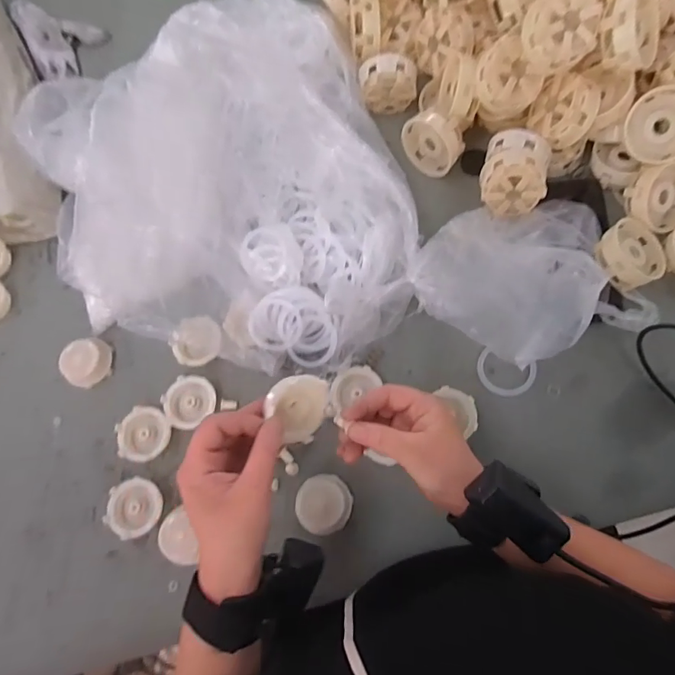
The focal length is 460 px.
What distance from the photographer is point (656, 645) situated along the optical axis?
0.270 m

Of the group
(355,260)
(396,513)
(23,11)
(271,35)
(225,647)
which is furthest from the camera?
(23,11)

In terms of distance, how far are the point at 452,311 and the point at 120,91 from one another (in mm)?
346

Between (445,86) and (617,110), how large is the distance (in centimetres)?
18.7

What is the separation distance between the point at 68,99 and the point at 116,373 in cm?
27.9

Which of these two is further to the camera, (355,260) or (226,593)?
(355,260)

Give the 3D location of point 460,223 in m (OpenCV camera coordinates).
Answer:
(0.138, -0.124, 0.496)

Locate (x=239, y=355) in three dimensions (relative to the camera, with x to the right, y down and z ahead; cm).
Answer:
(-9.2, 1.9, 45.5)

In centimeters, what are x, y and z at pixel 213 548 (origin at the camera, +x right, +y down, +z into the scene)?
(-8.0, 14.0, 30.4)

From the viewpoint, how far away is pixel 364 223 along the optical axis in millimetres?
493

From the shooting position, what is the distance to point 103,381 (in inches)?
20.78

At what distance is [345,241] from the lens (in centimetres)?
47.5

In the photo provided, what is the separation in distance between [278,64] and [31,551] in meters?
0.579

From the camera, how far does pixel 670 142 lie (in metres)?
0.433

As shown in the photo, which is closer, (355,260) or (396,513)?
(396,513)

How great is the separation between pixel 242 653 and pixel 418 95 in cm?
58.5

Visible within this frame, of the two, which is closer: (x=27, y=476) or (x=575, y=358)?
(x=575, y=358)

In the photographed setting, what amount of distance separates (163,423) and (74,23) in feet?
1.905

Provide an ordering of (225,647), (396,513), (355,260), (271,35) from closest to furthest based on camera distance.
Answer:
(225,647) < (396,513) < (355,260) < (271,35)

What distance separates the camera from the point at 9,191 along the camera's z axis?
0.554 meters

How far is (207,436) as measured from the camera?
0.322 metres

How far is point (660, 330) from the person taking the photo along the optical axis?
0.416 m

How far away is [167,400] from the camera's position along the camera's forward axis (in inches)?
19.57
